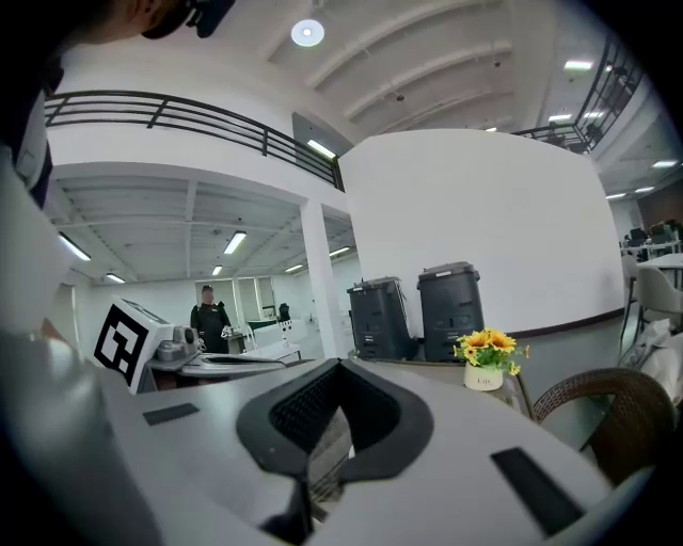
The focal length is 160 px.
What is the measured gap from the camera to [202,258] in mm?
3292

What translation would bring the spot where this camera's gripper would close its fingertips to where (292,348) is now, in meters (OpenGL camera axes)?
(-0.494, -0.655, -1.425)

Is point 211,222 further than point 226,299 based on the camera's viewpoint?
No

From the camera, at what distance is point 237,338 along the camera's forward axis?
274.6 cm

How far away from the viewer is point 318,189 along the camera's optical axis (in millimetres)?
2157

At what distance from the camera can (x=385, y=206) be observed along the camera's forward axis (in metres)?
2.253

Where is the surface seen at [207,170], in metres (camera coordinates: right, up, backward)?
(-1.240, 1.005, -1.055)

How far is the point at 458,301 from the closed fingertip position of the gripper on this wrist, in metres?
1.443

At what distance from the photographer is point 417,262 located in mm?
2041

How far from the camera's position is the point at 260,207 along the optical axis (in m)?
2.232

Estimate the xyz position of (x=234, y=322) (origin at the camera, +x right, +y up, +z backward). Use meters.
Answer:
(-3.573, -1.450, -4.666)

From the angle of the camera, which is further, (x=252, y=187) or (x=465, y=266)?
(x=252, y=187)

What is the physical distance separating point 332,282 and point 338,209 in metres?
1.203

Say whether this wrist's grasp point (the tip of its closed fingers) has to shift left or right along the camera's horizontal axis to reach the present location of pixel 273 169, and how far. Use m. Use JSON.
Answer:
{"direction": "left", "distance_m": 0.814}

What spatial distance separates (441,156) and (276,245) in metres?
3.761

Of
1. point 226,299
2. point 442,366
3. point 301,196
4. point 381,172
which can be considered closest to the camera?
point 442,366

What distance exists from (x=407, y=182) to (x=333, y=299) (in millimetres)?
1931

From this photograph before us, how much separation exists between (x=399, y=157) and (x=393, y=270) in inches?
68.54

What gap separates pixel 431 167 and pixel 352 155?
147.0 cm

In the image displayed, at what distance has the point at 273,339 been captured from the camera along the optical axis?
3.772 m

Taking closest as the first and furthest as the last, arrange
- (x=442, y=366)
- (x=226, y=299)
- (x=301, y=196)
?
(x=442, y=366), (x=301, y=196), (x=226, y=299)

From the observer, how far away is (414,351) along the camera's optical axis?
174.3 cm

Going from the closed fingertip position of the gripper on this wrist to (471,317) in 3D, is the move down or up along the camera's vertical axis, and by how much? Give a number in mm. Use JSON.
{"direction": "down", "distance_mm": 262}

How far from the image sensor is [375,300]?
1.619 meters

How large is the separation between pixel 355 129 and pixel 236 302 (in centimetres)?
664.3

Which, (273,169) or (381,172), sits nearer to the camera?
(273,169)

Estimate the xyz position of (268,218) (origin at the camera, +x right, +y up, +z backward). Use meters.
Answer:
(-1.293, 1.069, -2.583)
